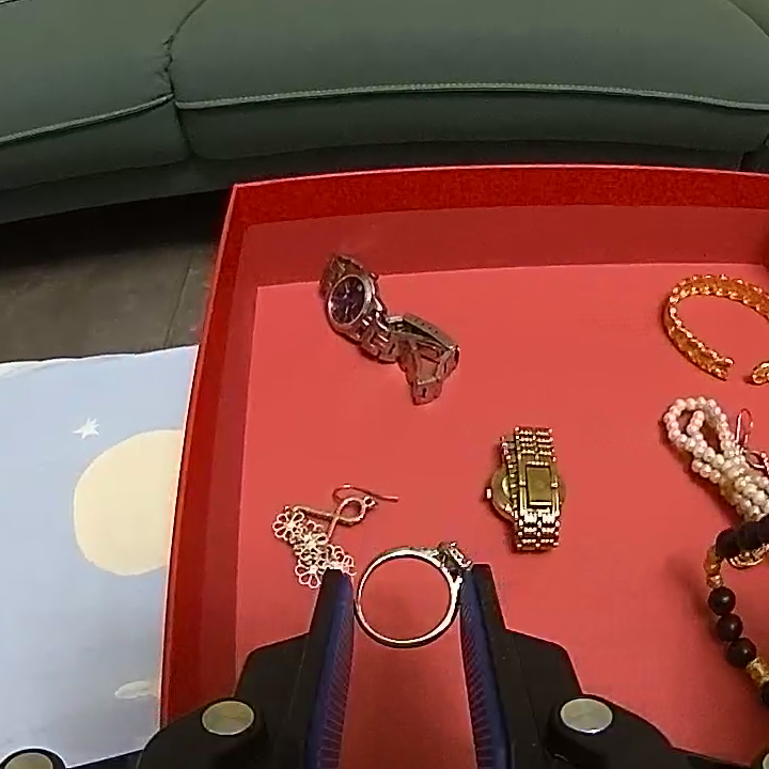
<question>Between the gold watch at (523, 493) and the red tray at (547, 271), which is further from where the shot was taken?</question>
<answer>red tray</answer>
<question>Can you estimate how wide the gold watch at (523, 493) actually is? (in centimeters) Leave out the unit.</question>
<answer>2.2</answer>
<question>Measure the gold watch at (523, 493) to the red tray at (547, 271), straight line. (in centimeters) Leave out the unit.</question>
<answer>11.7</answer>
